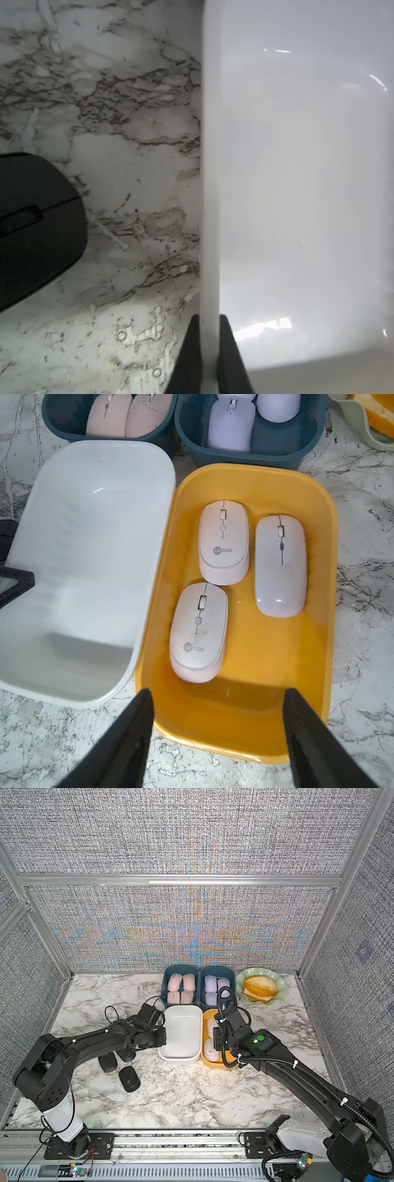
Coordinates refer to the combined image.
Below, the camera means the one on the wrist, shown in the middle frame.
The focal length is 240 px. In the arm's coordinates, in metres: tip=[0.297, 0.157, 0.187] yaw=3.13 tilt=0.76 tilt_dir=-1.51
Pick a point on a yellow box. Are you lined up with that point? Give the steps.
Yellow box: pixel (325, 623)
Going straight down, the gripper lands at: (231, 671)
Error right in the picture: about 0.083 m
Error up in the picture: about 0.043 m
Picture right, in the arm's axes = (cos(yaw), sin(yaw)) = (cos(3.13), sin(3.13)) = (-1.000, 0.012)
Picture up, in the arm's axes = (-sin(yaw), cos(yaw)) = (-0.012, -1.000)
Move = error right * picture right + error up * picture up = 0.083 * (-1.000, 0.012) + 0.043 * (-0.012, -1.000) = (-0.084, -0.042) m
New position = tip + move = (0.297, 0.157) + (-0.084, -0.042) = (0.213, 0.115) m
Distance to move = sqrt((-0.084)^2 + (-0.042)^2) = 0.094 m
Lined up (within 0.02 m)? 0.094 >= 0.02, so no
